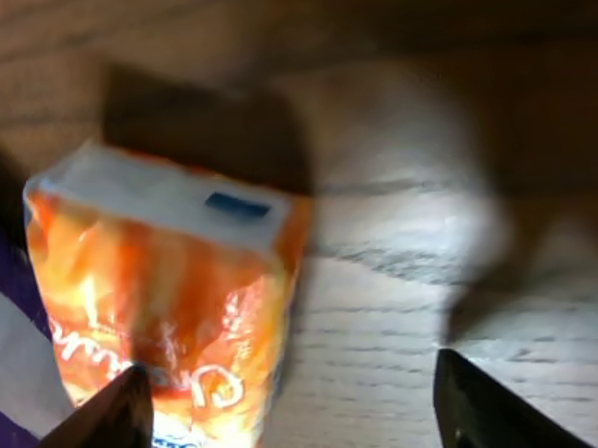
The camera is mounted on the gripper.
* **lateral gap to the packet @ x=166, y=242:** 1.9 centimetres left
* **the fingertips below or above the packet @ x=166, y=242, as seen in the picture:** below
